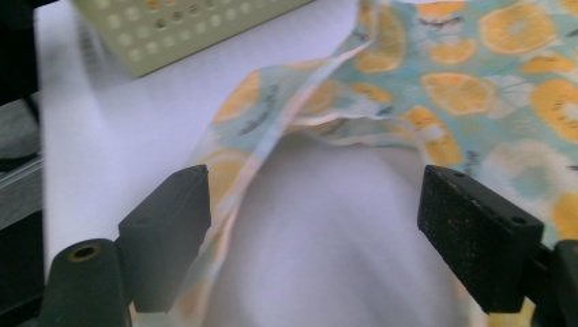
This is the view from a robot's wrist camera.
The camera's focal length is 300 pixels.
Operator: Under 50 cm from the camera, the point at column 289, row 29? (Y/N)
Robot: Y
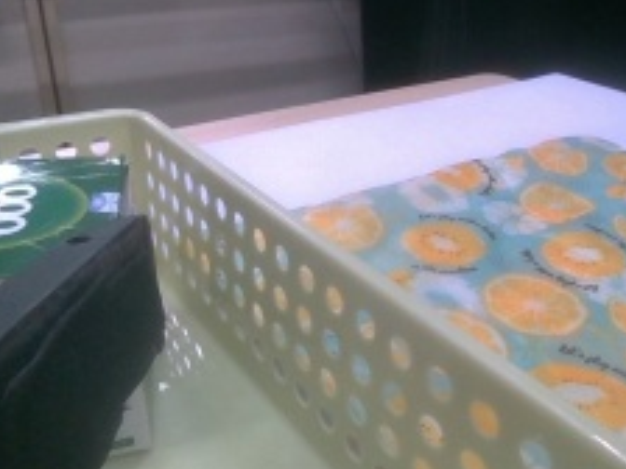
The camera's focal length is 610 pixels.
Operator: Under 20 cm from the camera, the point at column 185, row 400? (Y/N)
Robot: N
